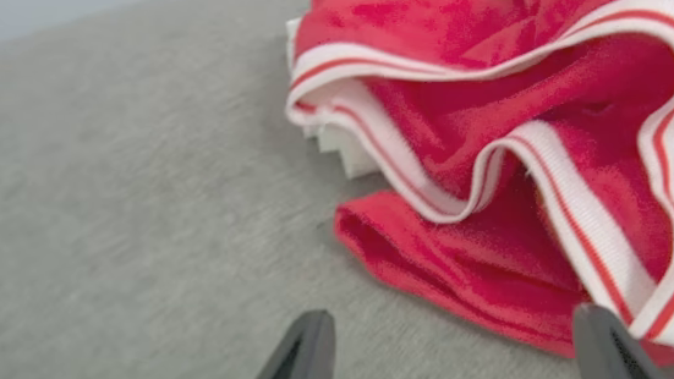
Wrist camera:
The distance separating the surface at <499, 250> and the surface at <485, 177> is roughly 2.4 cm.
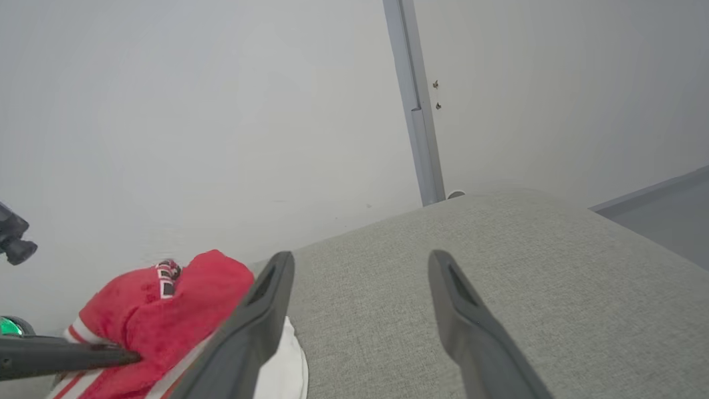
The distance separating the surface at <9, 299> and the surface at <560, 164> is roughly 106.4 cm.
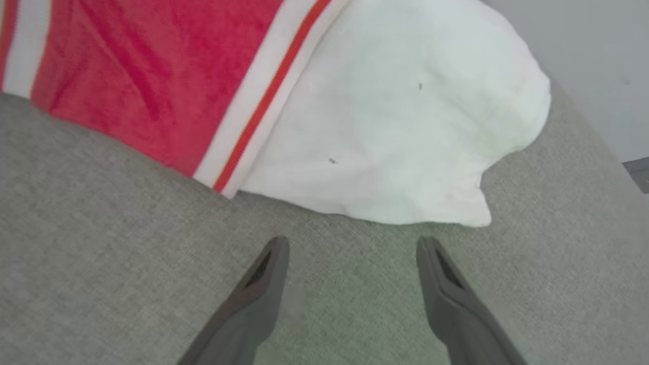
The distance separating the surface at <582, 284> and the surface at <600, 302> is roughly 2.2 cm.
